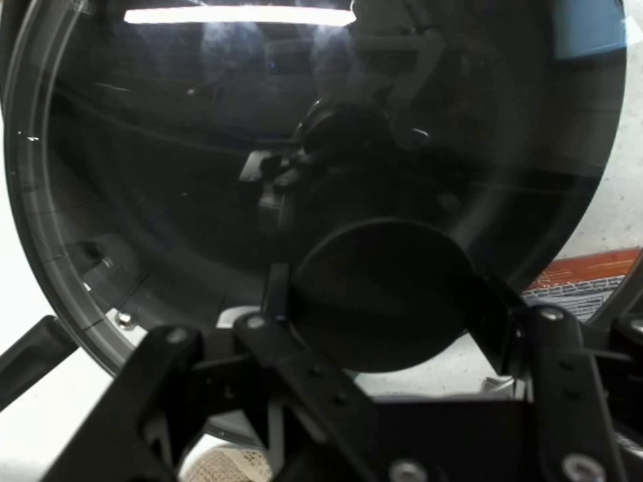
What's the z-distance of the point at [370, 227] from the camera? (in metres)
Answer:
It's about 0.147 m away.
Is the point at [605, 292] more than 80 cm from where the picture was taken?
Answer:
no
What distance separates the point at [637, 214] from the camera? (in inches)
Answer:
I'd say 12.4 in.
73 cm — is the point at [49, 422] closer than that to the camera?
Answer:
yes
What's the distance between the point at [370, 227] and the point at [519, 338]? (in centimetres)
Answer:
Somewhere around 4.9 cm.
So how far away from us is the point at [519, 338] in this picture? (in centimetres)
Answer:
Estimated at 12.6 cm.
